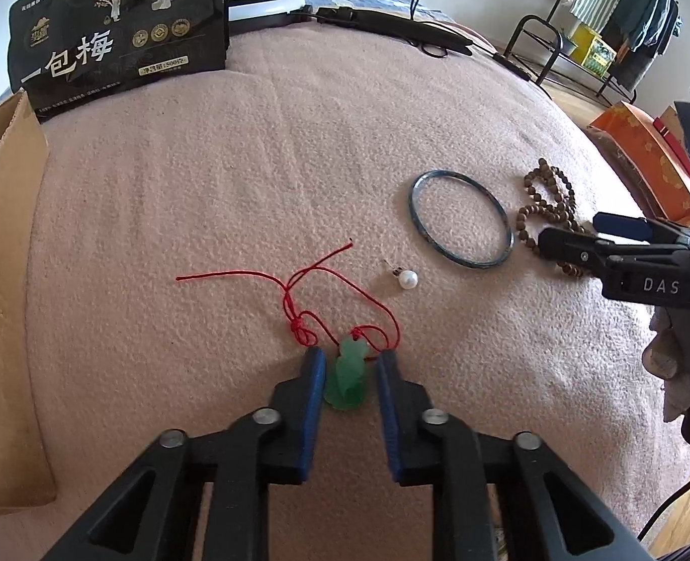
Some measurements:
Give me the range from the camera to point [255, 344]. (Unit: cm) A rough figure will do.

12 cm

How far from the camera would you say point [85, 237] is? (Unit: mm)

126 mm

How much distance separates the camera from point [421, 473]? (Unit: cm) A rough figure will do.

6 cm

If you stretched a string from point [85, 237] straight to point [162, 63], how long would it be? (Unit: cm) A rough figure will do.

17 cm

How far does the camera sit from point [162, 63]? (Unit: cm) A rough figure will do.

18 cm

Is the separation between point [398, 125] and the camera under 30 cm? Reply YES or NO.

YES

